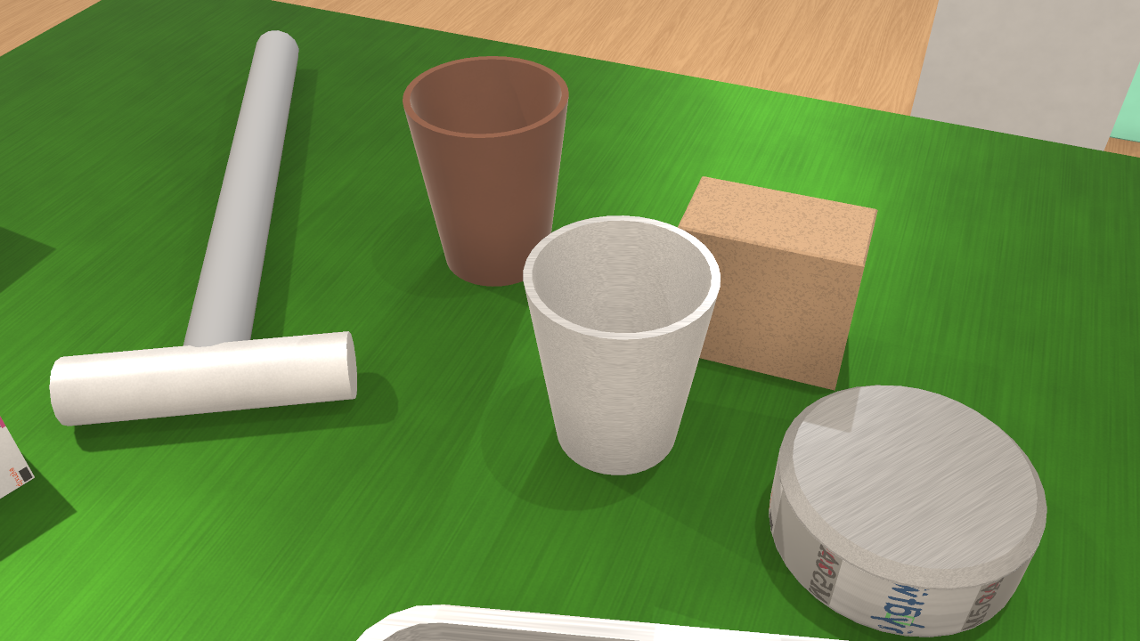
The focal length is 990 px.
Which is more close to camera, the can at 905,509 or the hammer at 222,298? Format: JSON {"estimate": "can"}
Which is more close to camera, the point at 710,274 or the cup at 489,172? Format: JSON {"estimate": "point at 710,274"}
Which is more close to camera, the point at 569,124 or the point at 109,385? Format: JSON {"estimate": "point at 109,385"}
